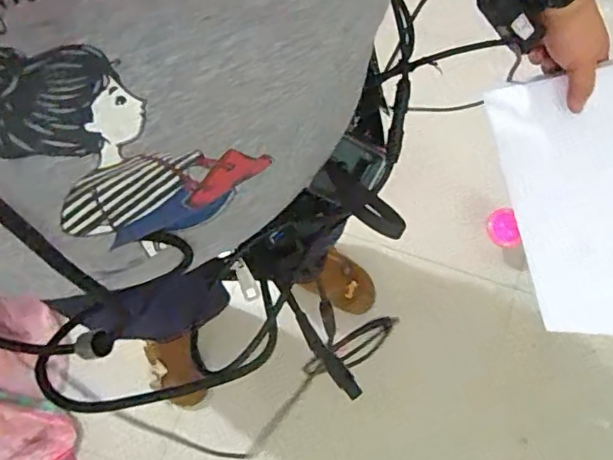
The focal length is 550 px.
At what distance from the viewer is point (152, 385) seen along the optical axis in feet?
3.987

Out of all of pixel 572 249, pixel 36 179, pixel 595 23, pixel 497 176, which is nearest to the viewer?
pixel 36 179

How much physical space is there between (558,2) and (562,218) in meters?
0.275

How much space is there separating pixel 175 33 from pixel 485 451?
1.186m

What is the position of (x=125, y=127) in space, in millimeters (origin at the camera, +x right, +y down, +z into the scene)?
(-60, -35, 195)

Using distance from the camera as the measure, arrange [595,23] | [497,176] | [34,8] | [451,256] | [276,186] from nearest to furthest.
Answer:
[34,8] < [276,186] < [595,23] < [497,176] < [451,256]

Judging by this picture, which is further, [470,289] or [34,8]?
[470,289]

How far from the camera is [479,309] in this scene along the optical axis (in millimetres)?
1246

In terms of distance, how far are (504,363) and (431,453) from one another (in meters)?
0.248

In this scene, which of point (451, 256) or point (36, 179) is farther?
point (451, 256)

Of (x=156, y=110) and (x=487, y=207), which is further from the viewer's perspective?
(x=487, y=207)

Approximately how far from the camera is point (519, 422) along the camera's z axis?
3.790 feet

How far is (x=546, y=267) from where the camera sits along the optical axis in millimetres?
667

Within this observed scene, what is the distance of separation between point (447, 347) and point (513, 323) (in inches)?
6.29

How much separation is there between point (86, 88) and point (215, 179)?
76 millimetres

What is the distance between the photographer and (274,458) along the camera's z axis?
1.197 metres

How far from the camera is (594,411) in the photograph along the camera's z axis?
1.116 m

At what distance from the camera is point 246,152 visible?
250 mm

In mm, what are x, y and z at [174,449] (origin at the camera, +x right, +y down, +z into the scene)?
(-268, 459, 1243)

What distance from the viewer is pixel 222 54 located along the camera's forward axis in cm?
19.2

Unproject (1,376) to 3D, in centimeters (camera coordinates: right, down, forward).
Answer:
(-61.7, 29.5, 124.8)

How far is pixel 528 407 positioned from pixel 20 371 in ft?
3.508

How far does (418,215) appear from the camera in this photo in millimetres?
1312
